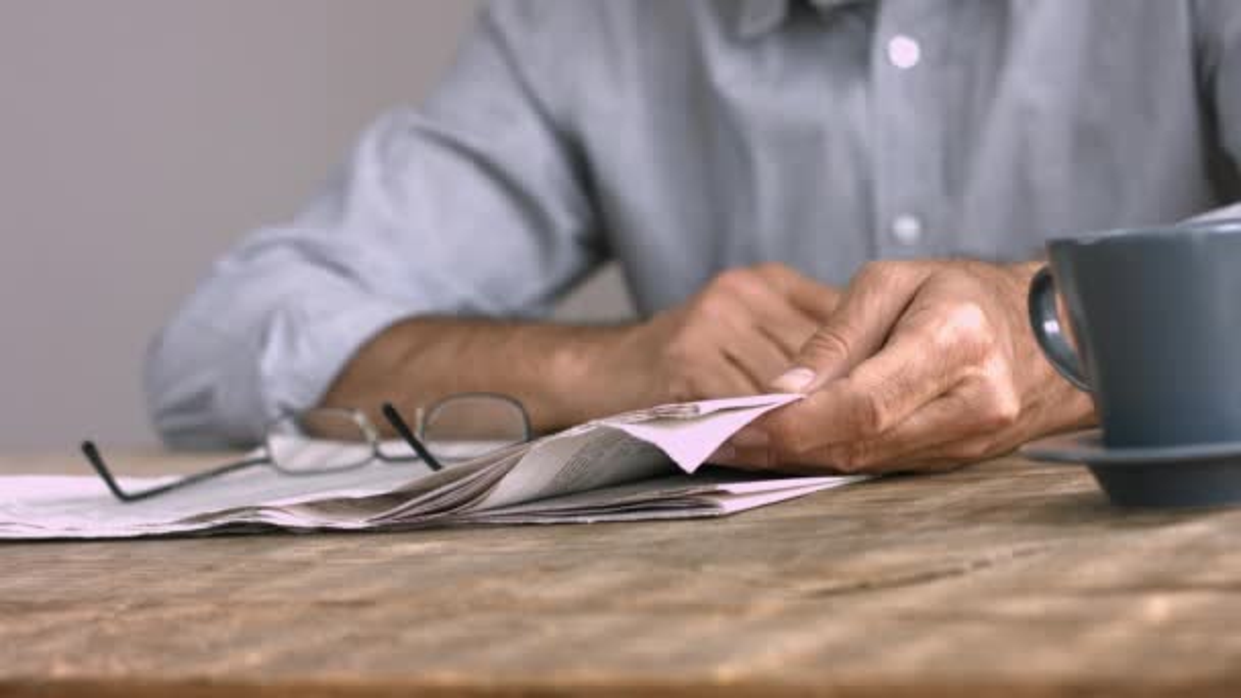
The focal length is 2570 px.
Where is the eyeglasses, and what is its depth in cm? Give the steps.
Location: (360, 441)
Opposite edges: (98, 474), (527, 417)
Size in pixels = √((527 − 98)² + (474 − 417)²) = 433 px
Real size ≈ 19.6 cm
Distance = focal length × real size ÷ size in pixels = 2570 × 19.6 ÷ 433 = 116.3 cm
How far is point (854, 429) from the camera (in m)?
0.903
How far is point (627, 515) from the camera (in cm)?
84.5
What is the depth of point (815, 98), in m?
1.395
